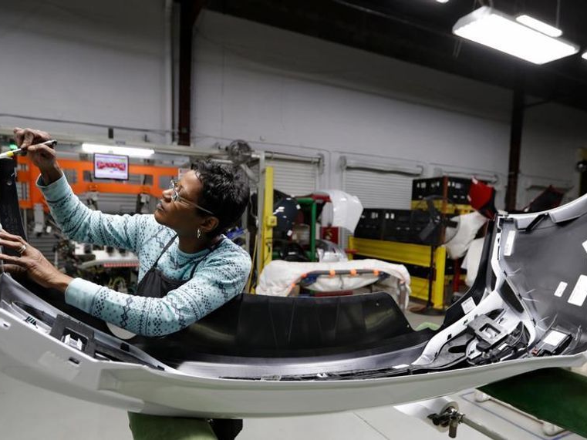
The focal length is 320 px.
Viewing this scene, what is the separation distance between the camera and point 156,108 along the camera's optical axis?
14.7ft

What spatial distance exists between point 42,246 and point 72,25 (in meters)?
2.93

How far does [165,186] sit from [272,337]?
3.28m

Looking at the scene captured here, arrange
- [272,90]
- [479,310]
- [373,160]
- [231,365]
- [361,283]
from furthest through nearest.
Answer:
[373,160] → [272,90] → [361,283] → [479,310] → [231,365]

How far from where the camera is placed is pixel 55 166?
1081 mm

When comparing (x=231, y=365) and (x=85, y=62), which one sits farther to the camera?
(x=85, y=62)

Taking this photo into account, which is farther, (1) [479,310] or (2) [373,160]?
(2) [373,160]

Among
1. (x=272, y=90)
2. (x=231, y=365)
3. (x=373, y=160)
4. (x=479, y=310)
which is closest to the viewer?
(x=231, y=365)

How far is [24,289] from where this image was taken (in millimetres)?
952

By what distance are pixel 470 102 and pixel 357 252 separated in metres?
4.81

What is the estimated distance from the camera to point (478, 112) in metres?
7.89

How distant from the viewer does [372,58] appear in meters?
6.30

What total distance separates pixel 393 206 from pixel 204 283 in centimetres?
626

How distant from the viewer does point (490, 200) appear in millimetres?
4778

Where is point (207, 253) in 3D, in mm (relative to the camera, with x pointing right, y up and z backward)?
(-322, -121, -1129)

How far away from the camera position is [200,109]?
479 centimetres

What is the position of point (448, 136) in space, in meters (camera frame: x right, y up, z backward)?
(3.37, 1.85, -7.47)

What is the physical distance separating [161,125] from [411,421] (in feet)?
14.8

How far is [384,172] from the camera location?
658 cm

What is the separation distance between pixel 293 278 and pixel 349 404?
7.11 ft

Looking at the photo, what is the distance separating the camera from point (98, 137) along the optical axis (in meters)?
3.30

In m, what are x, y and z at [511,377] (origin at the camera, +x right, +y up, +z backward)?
(0.97, -0.72, -1.56)

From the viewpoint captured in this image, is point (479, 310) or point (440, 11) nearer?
point (479, 310)
